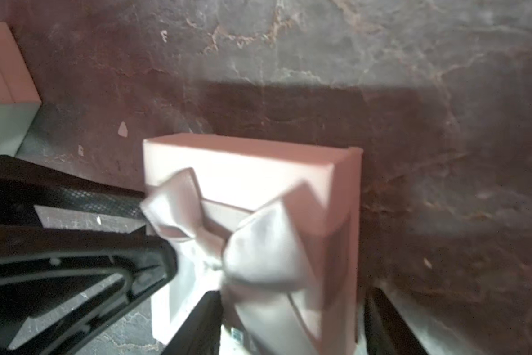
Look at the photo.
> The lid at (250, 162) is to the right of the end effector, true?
no
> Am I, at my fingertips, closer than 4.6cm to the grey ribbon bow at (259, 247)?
yes
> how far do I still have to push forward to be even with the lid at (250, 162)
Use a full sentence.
In the gripper's forward direction, the gap from the tips to the lid at (250, 162) measures 11mm.
